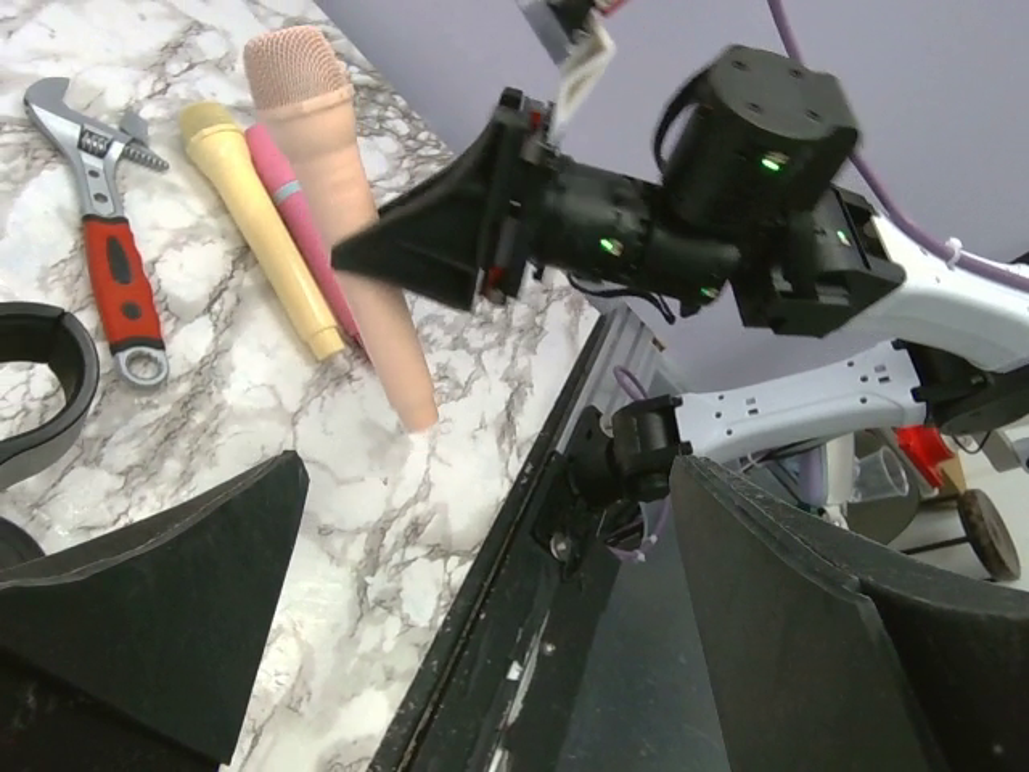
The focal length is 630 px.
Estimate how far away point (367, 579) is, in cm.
48.6
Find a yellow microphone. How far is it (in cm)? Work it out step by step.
Position in the image: (216, 143)
Opposite edges: (196, 105), (323, 359)
Apparent size = sqrt((323 - 196)**2 + (359 - 105)**2) = 284 px
True size ~ 23.1 cm
Distance = focal length * true size / apparent size = 630 * 23.1 / 284 = 51.2 cm
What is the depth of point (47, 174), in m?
0.450
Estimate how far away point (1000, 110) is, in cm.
59.0
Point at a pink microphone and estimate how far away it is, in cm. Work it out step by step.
Position in the image: (286, 200)
Opposite edges: (252, 125), (360, 341)
Apparent size = sqrt((360 - 252)**2 + (341 - 125)**2) = 241 px
True size ~ 20.6 cm
Distance = focal length * true size / apparent size = 630 * 20.6 / 241 = 53.9 cm
